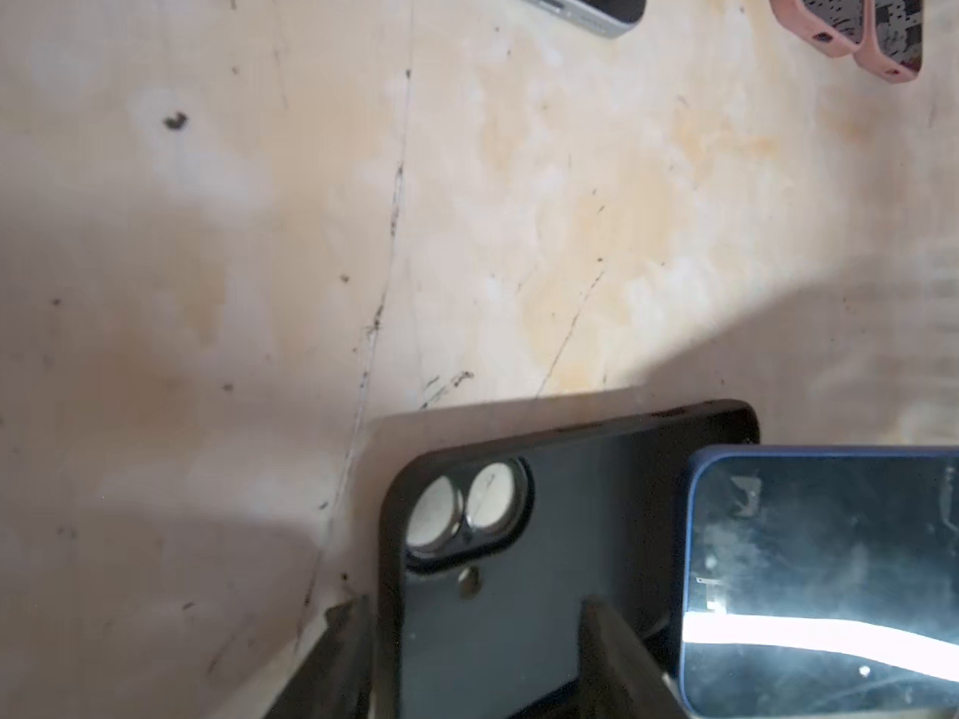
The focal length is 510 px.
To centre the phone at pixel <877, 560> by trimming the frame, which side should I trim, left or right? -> Left.
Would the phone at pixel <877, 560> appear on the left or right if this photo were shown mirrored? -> Left.
